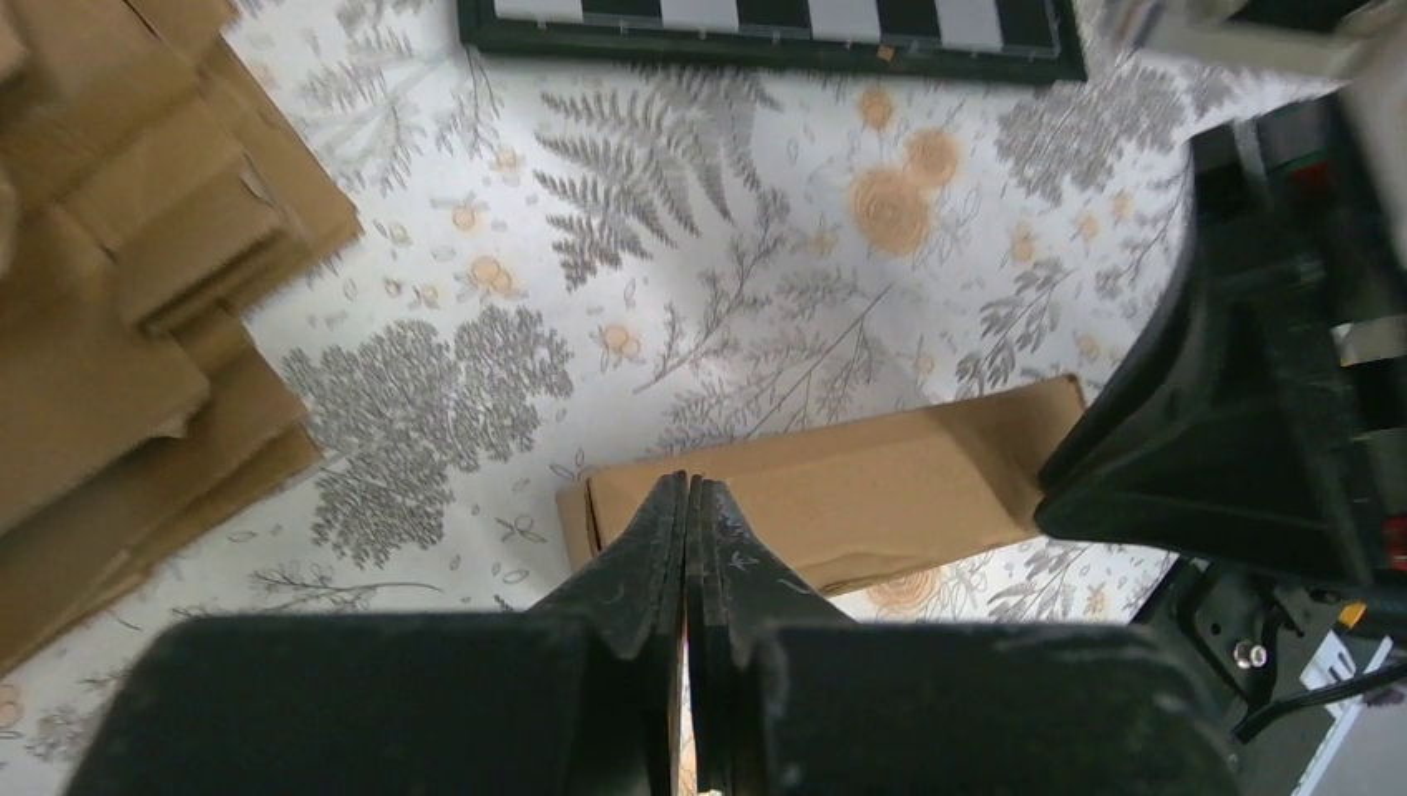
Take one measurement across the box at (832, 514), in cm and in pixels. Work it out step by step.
Physical size ≈ 4.9 cm
Endpoints: (816, 430), (848, 589)
Size in the image = sqrt((848 - 816)^2 + (589 - 430)^2) = 162 px
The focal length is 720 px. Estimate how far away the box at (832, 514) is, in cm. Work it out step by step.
Depth = focal length * physical size / size in the image = 720 * 4.9 / 162 = 21.8 cm
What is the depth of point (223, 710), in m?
0.030
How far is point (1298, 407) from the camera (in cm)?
14.5
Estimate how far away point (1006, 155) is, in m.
0.379
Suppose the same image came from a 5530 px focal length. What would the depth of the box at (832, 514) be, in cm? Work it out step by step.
Depth = focal length * physical size / size in the image = 5530 * 4.9 / 162 = 167.3 cm
